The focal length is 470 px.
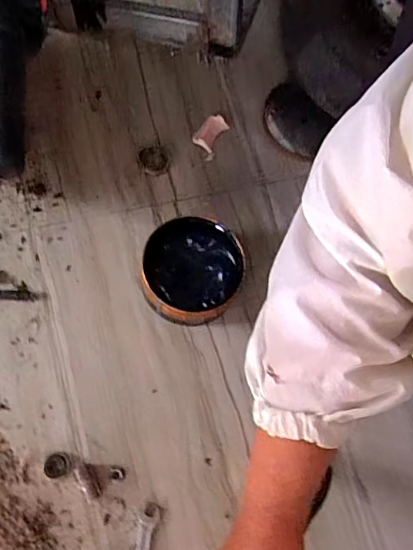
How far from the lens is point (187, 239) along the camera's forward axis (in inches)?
23.49

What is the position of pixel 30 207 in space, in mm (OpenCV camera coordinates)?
(-232, -88, 619)

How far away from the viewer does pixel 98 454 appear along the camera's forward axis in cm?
51.8

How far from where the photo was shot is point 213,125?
0.693 meters

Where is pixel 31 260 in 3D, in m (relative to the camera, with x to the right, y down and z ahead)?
(-0.224, -0.018, 0.594)

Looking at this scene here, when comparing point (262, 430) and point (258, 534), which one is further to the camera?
point (262, 430)

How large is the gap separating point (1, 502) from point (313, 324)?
41.4 cm

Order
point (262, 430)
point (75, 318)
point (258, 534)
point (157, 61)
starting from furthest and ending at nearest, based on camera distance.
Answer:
point (157, 61) > point (75, 318) > point (262, 430) > point (258, 534)

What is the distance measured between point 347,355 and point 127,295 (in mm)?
363

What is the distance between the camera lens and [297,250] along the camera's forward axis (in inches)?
13.51

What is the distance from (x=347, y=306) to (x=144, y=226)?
1.254 ft

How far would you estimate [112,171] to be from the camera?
0.676 metres

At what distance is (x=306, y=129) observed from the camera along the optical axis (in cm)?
76.2

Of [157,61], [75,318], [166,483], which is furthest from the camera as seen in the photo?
[157,61]

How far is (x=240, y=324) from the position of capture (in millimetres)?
607

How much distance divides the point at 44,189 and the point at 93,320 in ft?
0.628

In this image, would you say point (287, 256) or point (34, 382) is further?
point (34, 382)

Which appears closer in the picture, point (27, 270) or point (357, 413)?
point (357, 413)

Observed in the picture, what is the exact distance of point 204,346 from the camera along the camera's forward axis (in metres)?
0.594

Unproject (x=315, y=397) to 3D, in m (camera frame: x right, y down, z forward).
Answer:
(0.071, 0.080, 0.308)

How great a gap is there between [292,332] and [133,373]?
29.8cm

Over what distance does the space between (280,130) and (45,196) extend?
362 millimetres

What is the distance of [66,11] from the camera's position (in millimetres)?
687
